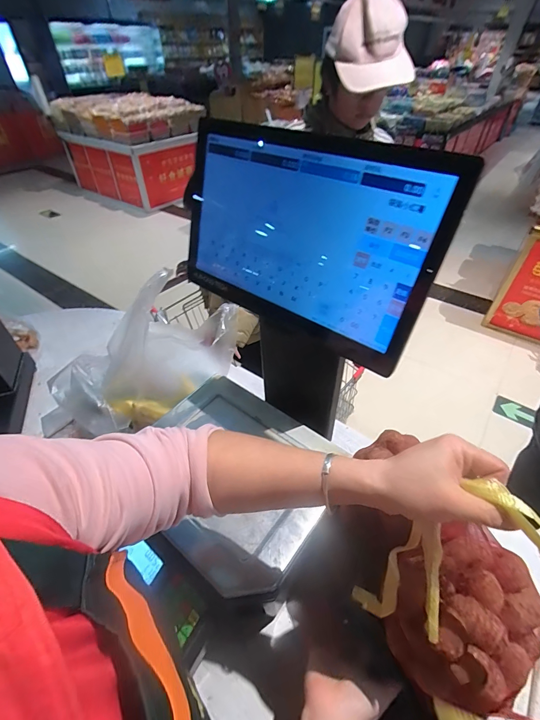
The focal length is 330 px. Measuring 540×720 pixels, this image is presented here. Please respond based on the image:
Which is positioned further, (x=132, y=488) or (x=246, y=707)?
(x=246, y=707)

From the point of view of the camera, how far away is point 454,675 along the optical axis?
302mm

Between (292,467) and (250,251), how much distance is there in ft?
1.008

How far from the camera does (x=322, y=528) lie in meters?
0.618

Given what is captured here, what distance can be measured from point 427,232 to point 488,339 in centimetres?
212.1

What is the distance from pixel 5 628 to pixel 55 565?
0.176 feet

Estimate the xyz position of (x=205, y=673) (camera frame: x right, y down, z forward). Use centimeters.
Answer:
(-9.6, 47.0, 49.5)

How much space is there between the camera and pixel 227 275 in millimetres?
521

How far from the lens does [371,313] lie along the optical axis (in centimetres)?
39.6

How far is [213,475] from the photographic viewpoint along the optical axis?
0.339 m

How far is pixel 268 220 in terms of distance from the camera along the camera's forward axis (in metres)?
0.447

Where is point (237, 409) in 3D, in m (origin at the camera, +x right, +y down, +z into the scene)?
(-0.067, 0.102, 0.677)

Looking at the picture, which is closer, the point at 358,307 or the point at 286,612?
the point at 358,307

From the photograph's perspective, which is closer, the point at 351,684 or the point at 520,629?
the point at 520,629

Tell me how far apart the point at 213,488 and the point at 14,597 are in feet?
0.630

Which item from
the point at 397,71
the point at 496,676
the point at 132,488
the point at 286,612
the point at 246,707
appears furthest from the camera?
the point at 397,71

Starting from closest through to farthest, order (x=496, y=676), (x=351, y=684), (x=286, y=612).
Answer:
(x=496, y=676), (x=351, y=684), (x=286, y=612)

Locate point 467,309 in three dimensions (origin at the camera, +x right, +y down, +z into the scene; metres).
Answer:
(1.355, -0.344, 2.266)

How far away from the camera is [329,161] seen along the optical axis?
364mm

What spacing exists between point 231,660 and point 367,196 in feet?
2.228

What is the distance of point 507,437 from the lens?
5.290ft

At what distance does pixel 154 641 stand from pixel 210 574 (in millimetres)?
226

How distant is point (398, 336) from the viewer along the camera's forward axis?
0.384 metres
